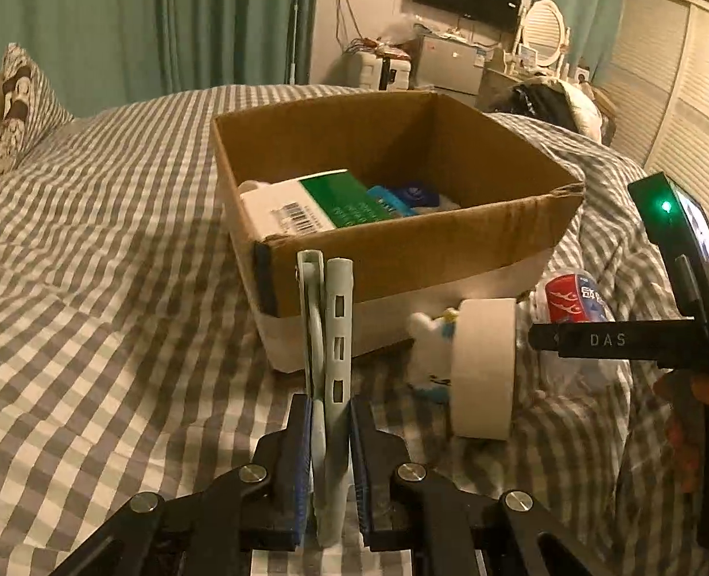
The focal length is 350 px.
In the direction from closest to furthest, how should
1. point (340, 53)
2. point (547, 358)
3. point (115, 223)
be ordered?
point (547, 358), point (115, 223), point (340, 53)

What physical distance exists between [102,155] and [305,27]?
6.348 ft

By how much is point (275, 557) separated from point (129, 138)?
0.537 m

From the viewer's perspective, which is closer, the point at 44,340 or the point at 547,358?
the point at 44,340

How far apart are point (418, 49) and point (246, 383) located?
78.26 inches

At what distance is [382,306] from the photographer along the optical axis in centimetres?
17.7

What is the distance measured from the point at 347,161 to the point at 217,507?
308mm

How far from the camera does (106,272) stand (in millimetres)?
233

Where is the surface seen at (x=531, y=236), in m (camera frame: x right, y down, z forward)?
(0.108, -0.032, 0.195)

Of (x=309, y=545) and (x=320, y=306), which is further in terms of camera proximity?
(x=309, y=545)

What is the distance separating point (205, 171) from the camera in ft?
1.170

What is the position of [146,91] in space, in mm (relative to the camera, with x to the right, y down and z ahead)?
(-1078, -1090, 1444)

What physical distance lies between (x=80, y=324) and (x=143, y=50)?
1930mm

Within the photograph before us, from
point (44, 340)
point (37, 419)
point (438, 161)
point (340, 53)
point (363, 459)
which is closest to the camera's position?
point (363, 459)

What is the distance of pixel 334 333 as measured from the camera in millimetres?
105

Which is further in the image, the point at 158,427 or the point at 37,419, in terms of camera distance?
the point at 158,427

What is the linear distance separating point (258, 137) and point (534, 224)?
0.712 feet

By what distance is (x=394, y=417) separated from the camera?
0.202m

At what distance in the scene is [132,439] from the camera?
14.5cm

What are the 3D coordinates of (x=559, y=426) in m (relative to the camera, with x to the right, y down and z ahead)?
(0.134, 0.086, 0.188)

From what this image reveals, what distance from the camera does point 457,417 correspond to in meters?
0.167

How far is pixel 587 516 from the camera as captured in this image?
0.139 meters

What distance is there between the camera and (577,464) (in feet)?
0.536
